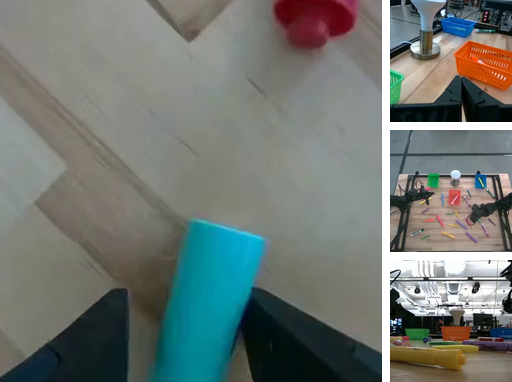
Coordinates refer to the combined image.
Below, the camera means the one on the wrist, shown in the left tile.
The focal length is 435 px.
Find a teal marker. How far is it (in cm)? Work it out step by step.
Location: (198, 331)
Edge pixels: (158, 347), (227, 367)
Size in pixels = √((227 − 158)² + (367 − 347)²) = 72 px
True size ≈ 1.7 cm
Distance = focal length × true size ÷ size in pixels = 435 × 1.7 ÷ 72 = 10.3 cm
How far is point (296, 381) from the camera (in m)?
0.08
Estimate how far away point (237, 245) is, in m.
0.10
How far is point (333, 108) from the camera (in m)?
0.11
